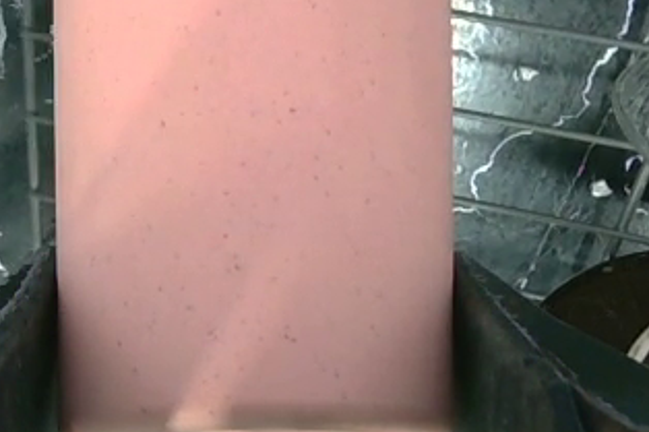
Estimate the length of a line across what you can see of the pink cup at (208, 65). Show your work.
Real span: about 6.0 cm
Endpoints: (57, 67), (450, 63)
Span in the image = sqrt((450 - 57)^2 + (67 - 63)^2) = 393 px
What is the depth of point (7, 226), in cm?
32.5
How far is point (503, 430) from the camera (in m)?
0.104
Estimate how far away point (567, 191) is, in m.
0.269
